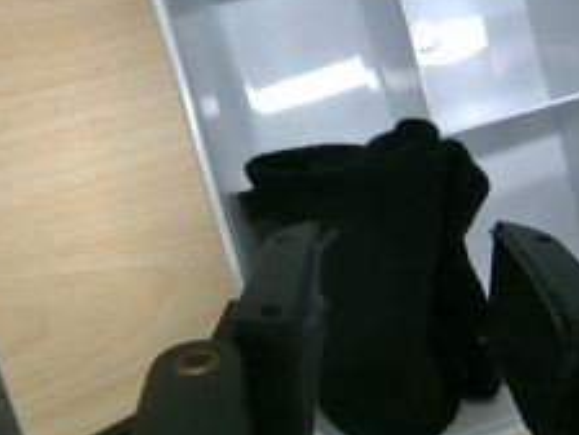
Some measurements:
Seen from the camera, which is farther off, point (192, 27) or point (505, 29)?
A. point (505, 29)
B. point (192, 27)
A. point (505, 29)
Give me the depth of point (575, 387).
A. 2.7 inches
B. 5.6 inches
A. 2.7 inches
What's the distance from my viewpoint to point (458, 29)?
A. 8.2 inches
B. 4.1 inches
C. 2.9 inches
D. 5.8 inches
A. 8.2 inches
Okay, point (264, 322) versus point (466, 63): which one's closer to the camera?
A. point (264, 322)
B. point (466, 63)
A. point (264, 322)
